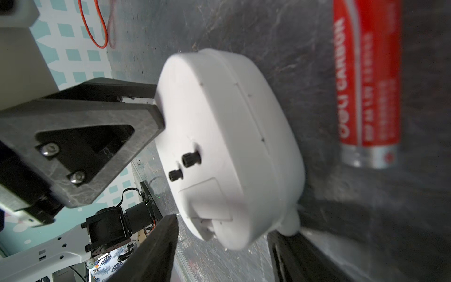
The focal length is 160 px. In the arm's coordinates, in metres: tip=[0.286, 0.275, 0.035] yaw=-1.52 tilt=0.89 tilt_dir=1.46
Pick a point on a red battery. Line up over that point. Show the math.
Red battery: pixel (367, 21)
Going straight down, the gripper lands at: (223, 226)
Error right in the image ≈ 0.043 m
Error up in the image ≈ 0.092 m
Image right, in the arm's axes = (cos(yaw), sin(yaw)) = (cos(-1.52), sin(-1.52)) = (0.051, -0.999)
Image up, in the arm's axes = (-sin(yaw), cos(yaw)) = (0.999, 0.051)
Move = error right × image right + error up × image up = 0.043 × (0.051, -0.999) + 0.092 × (0.999, 0.051) = (0.094, -0.038) m
New position = tip + move = (0.286, 0.275) + (0.094, -0.038) = (0.380, 0.237) m
Distance to move = √(0.094² + (-0.038)²) = 0.101 m
Lined up before moving (within 0.02 m)? 0.101 ≥ 0.02, so no
